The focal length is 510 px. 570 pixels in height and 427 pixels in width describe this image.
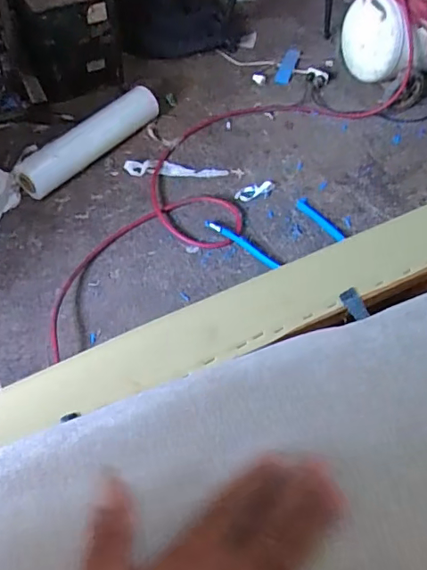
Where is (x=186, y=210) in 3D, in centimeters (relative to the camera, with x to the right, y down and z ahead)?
(-7.5, -20.8, 143.4)

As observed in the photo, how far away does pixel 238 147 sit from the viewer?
159.8 centimetres

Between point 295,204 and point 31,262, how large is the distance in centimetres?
74.3

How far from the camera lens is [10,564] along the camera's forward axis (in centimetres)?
28.3

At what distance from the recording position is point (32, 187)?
1.417 m

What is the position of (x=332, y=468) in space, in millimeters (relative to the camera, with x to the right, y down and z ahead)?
(75, 116, 316)

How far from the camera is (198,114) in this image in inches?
67.50

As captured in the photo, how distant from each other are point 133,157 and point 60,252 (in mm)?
419

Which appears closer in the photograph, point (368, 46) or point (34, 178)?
point (34, 178)

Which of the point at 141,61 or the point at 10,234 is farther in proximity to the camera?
the point at 141,61

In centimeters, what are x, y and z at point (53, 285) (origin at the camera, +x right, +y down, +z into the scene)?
(-40.7, 0.2, 128.9)

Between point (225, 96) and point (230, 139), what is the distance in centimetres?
20.5

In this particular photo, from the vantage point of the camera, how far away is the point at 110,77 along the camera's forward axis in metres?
1.667

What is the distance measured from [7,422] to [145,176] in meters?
1.156

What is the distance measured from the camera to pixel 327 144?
1621 millimetres

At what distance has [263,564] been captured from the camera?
28.0cm

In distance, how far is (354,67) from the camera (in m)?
1.685

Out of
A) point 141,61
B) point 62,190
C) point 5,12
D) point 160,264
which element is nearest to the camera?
point 160,264

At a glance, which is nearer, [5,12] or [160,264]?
[160,264]

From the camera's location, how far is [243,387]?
351mm

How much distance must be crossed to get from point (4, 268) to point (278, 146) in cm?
89.2

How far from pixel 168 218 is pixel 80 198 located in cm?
26.2

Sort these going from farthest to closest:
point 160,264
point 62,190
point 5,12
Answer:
point 5,12 → point 62,190 → point 160,264
